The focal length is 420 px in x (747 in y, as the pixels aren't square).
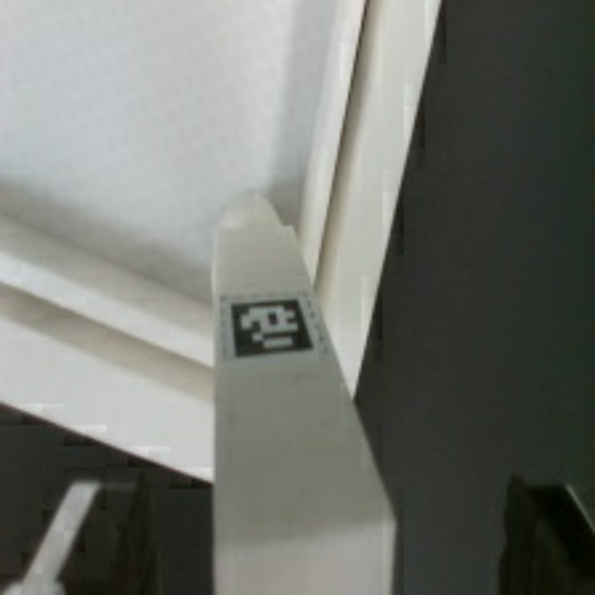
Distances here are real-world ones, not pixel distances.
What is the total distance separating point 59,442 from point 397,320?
167 millimetres

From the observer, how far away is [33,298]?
0.169m

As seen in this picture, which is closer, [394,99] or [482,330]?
[394,99]

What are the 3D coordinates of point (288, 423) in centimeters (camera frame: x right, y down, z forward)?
(-0.3, 1.5, 8.5)

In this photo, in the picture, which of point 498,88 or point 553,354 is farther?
point 553,354

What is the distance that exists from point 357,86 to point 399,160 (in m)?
0.024

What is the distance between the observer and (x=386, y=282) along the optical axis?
0.211 metres

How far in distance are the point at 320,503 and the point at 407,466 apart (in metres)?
0.171

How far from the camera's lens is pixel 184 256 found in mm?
191

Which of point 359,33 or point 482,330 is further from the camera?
point 482,330

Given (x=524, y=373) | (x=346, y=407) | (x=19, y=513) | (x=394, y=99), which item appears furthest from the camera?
(x=524, y=373)

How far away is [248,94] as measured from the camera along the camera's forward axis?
0.184 m

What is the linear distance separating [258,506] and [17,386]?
0.140m

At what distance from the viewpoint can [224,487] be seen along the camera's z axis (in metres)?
0.074

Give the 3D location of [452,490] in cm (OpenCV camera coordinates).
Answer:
(8.5, 6.3, 23.8)

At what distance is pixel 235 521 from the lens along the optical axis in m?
0.069

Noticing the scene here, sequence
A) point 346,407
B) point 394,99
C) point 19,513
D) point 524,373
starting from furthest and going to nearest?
point 524,373, point 19,513, point 394,99, point 346,407

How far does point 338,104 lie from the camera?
0.179m

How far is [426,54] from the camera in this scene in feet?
0.543

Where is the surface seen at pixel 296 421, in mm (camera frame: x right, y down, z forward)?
(-1, 15, 86)

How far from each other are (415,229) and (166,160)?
0.120 meters

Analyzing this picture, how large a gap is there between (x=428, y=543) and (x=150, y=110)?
19.5 centimetres

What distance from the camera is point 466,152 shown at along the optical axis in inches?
8.14
